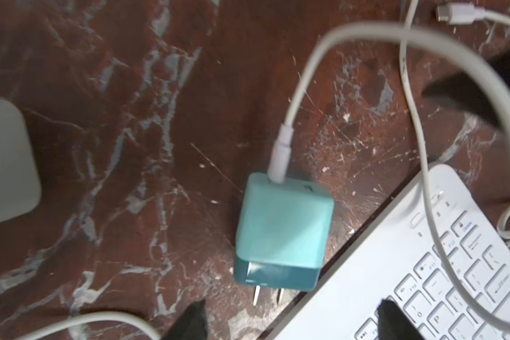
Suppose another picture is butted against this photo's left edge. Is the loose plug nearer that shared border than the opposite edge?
No.
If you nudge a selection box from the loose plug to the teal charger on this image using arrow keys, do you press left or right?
Left.
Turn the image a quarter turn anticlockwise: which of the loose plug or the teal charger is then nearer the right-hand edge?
The teal charger.
